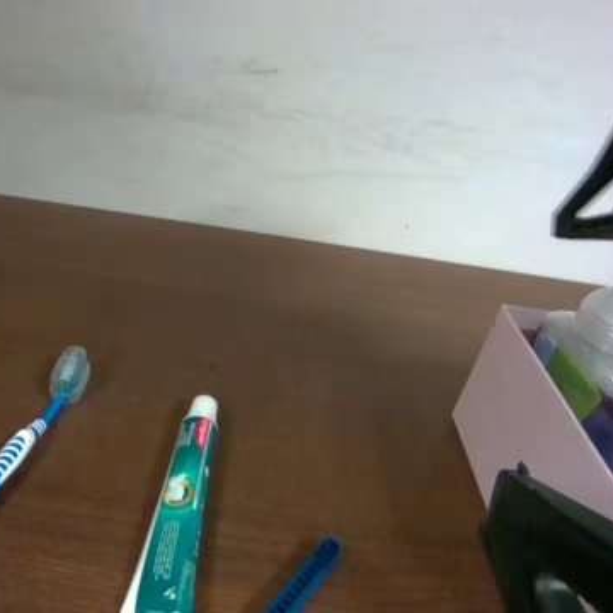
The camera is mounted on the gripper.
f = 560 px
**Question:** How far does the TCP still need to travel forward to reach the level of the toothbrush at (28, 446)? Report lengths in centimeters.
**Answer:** In the pointing direction, the distance still to close between the jaws and the toothbrush at (28, 446) is 16.8 cm.

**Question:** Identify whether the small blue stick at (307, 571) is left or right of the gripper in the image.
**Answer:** With respect to the fingers, the small blue stick at (307, 571) is located on the right.

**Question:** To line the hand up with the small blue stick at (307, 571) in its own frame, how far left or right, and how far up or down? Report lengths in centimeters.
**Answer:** The alignment correction needed for the small blue stick at (307, 571) in gripper coordinates is 4.0 cm right and 15.6 cm down.

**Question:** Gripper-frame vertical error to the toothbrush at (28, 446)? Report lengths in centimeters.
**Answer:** The TCP, moving up or down in the gripper frame to center on the toothbrush at (28, 446), needs to go 13.0 cm down.

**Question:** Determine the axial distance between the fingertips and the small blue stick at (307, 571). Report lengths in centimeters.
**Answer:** Only counting the approach direction, the small blue stick at (307, 571) is forward of the fingertip plane by 11.0 cm.

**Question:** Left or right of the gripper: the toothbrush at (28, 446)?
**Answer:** To center on the toothbrush at (28, 446), the arm must translate left.

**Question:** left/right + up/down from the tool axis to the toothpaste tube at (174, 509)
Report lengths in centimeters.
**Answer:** The sideways and vertical offset from the gripper's axis to the toothpaste tube at (174, 509) is 2.5 cm left and 13.8 cm down.

